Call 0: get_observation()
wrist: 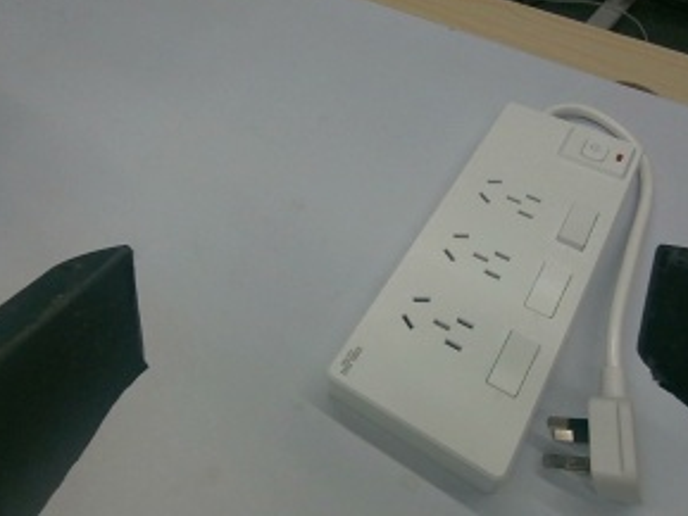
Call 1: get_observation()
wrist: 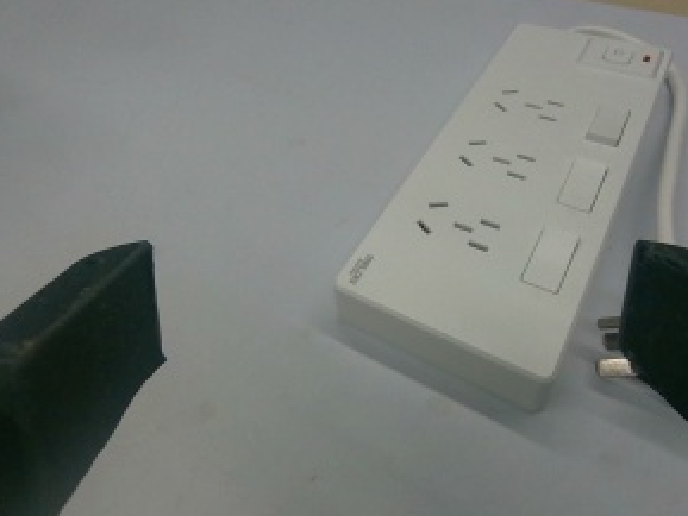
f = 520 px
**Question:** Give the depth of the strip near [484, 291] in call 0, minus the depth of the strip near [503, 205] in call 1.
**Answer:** 36 millimeters

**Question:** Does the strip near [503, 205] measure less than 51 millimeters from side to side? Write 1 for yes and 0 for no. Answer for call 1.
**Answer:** 0

